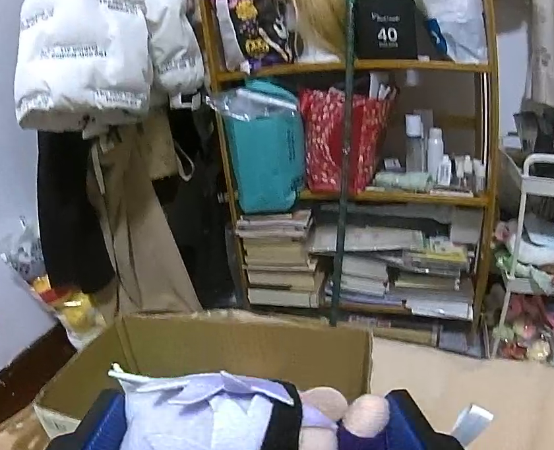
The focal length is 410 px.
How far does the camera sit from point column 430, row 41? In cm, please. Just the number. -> 86.5
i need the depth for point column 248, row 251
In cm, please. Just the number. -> 111.1
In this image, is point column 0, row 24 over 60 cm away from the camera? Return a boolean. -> True
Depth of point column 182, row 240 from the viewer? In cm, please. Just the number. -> 114.4
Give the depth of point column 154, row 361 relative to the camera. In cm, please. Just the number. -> 37.8
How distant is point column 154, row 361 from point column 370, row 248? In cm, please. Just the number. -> 76.6
